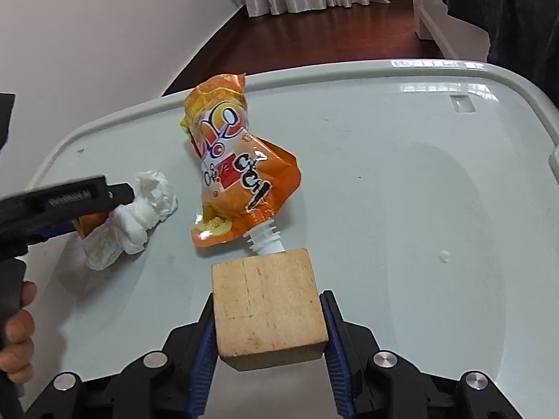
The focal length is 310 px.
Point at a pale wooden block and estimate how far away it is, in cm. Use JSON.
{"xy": [269, 306], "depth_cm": 9.7}
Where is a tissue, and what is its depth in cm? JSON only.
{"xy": [137, 209], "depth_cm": 21.7}
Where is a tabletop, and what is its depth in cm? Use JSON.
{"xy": [421, 205], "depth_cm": 17.9}
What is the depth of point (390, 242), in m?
0.17
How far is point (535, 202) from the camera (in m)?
0.15
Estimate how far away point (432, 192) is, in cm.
18.1
